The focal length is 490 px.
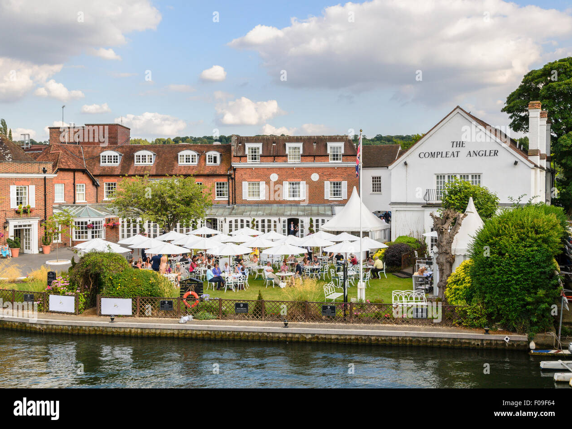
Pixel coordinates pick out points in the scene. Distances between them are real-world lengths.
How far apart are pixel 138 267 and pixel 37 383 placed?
30.9 ft

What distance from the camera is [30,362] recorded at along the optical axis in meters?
14.2

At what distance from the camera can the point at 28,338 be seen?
16.6 metres

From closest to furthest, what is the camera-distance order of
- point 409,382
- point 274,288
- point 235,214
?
1. point 409,382
2. point 274,288
3. point 235,214

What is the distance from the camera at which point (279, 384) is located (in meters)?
12.6

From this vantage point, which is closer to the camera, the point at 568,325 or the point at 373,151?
the point at 568,325

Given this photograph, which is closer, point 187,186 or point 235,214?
point 187,186

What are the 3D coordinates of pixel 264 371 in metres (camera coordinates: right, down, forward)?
(-0.59, 4.27, 13.48)

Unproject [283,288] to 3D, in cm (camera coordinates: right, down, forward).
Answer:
(-10, 299, 1981)

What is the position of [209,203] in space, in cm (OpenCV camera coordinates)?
(-504, -72, 3270)

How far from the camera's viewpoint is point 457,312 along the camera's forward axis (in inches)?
620

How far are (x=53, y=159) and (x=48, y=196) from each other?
16.2 ft

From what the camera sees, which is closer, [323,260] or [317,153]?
[323,260]

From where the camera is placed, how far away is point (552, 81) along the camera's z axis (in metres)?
36.9

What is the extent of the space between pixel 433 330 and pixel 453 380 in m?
2.59

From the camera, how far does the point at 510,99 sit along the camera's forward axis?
133 ft

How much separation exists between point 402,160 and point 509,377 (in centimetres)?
1992

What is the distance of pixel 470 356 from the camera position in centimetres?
1432

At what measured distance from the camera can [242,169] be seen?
38.6 metres

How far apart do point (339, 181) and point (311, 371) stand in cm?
2570

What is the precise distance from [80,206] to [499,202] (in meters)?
29.4

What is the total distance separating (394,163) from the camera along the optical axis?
3148cm

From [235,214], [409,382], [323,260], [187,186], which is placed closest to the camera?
[409,382]
